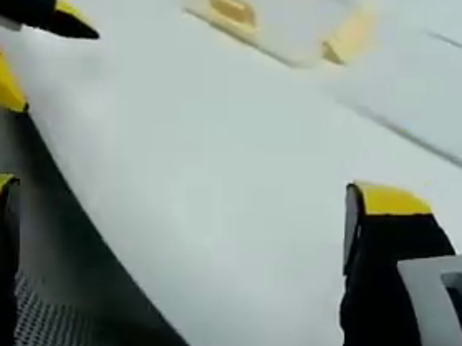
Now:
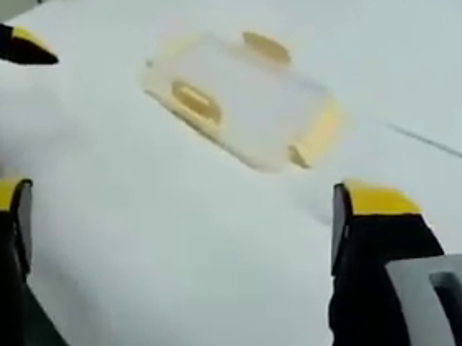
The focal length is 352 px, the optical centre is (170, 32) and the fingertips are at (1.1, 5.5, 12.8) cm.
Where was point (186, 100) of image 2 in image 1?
[222, 7]
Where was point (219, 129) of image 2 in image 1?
[254, 32]
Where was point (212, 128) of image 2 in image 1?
[248, 31]
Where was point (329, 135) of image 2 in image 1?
[363, 36]
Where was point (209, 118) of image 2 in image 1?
[245, 22]
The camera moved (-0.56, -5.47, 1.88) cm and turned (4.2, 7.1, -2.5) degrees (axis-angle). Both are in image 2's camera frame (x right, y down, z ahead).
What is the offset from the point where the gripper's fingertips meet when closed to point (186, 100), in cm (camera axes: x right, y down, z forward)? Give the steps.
Match in image 1: (222, 7)
Lens distortion: small
Corrected for the turn = (222, 7) rotated by (-4.2, -7.1, 2.5) degrees = (178, 34)
Shift in y = 34 - 100 = -66 px
Pixels from centre = 34 - 32 = 2 px
Depth = (focal length * move down - pixels from centre * move ahead) / shift = (352 * (-5.47) - 2 * 1.88) / (-66) = (-1925.44 - 3.76) / (-66) = -1929.2 / (-66) = 29.2 cm
Right of the camera = (x - centre x) * depth / focal length = (186 - 170) * 29.2 / 352 = 1.3 cm
Down from the camera = (y - centre y) * depth / focal length = (100 - 32) * 29.2 / 352 = 5.6 cm
From the fingertips = (right, down, depth) - fingertips = (1.3, 5.6, 29.2) - (1.1, 5.5, 12.8) = (0.2, 0.1, 16.4) cm
Between the fingers? no
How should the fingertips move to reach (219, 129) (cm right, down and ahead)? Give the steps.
Match in image 1: (254, 32)
Lens distortion: small
Corrected for the turn = (254, 32) rotated by (-4.2, -7.1, 2.5) degrees = (209, 60)
Shift in y = 60 - 129 = -69 px
Pixels from centre = 60 - 32 = 28 px
Depth = (focal length * move down - pixels from centre * move ahead) / shift = (352 * (-5.47) - 28 * 1.88) / (-69) = (-1925.44 - 52.64) / (-69) = -1978.08 / (-69) = 28.7 cm
Right of the camera ~ 4.1 cm
Down from the camera ~ 8.3 cm
From the fingertips = (right, down, depth) - fingertips = (4.1, 8.3, 28.7) - (1.1, 5.5, 12.8) = (3.0, 2.8, 15.9) cm
Between the fingers? no
